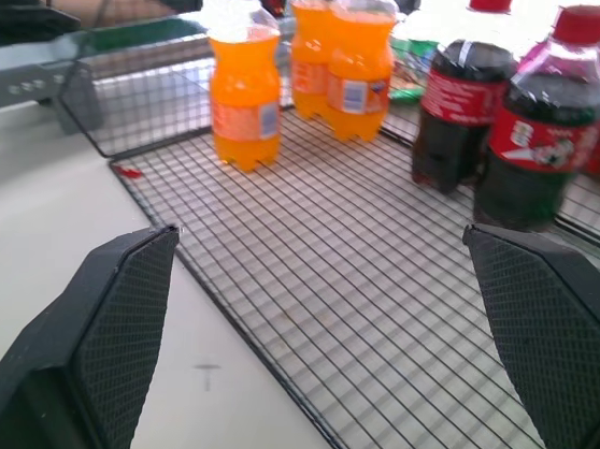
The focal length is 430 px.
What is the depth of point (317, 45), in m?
0.425
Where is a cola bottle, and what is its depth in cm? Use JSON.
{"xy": [556, 100], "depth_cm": 25.4}
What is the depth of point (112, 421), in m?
0.066
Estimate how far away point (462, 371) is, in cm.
24.2
